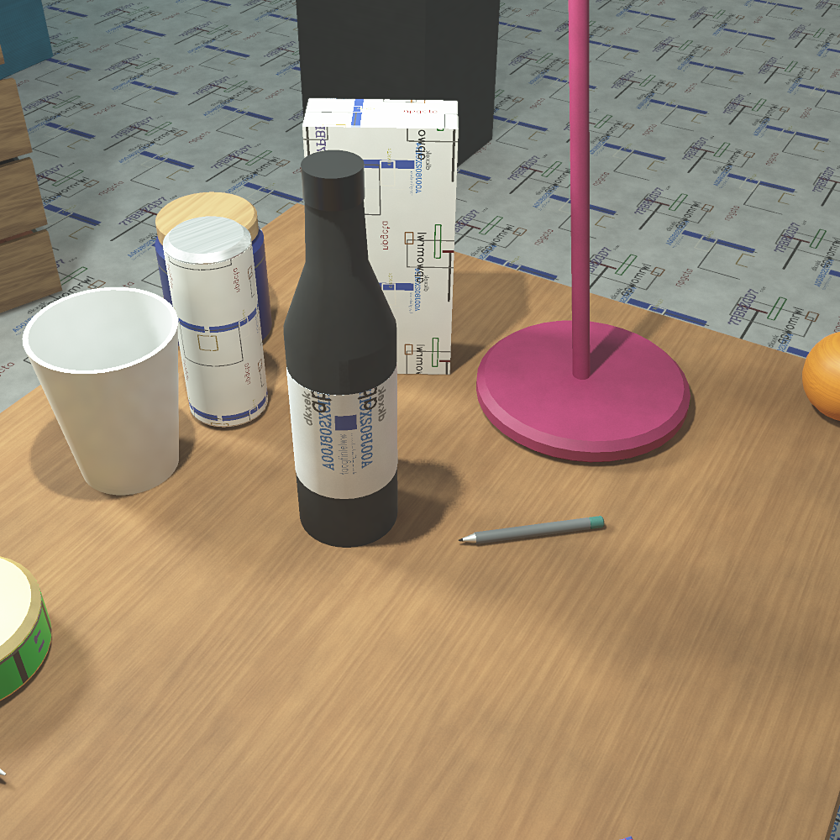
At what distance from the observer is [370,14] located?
2.258m

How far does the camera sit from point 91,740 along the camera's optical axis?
20.70 inches

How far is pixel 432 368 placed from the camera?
754 millimetres

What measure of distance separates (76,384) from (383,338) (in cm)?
17.8

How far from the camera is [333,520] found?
2.016 ft

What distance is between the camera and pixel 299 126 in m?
2.743

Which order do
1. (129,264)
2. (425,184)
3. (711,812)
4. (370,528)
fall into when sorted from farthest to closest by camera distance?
(129,264) > (425,184) > (370,528) > (711,812)

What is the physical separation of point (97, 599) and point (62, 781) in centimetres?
11.4

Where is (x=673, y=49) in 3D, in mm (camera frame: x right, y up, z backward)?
(758, 1108, -3180)

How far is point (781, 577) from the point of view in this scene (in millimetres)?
613

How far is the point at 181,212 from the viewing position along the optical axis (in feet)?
2.410

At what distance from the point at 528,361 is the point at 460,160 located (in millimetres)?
1918

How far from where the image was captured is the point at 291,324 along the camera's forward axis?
1.799ft

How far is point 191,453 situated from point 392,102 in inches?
10.17

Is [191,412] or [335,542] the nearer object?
[335,542]

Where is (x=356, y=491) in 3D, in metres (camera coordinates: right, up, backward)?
(-0.036, -0.041, -0.600)

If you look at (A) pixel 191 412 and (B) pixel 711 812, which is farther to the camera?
(A) pixel 191 412
